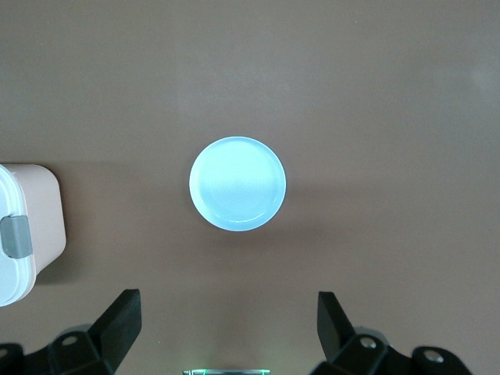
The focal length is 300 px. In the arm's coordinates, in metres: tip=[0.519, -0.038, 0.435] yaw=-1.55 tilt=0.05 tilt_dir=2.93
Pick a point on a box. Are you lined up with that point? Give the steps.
Box: pixel (23, 212)
Going straight down, the gripper lands at: (246, 182)
Gap right in the image ≈ -0.340 m
Gap up in the image ≈ -0.022 m
Image right, in the arm's axes = (cos(yaw), sin(yaw)) = (cos(-1.55), sin(-1.55)) = (0.021, -1.000)
Image up, in the arm's axes = (-sin(yaw), cos(yaw)) = (1.000, 0.021)
Move = gap right · image right + gap up · image up = -0.340 · (0.021, -1.000) + (-0.022) · (1.000, 0.021) = (-0.029, 0.340) m
Target = tip + move = (0.519, -0.038) + (-0.029, 0.340) = (0.490, 0.302) m
Distance to move = √((-0.029)² + 0.340²) = 0.341 m
Lined up (within 0.02 m)? 0.341 ≥ 0.02, so no
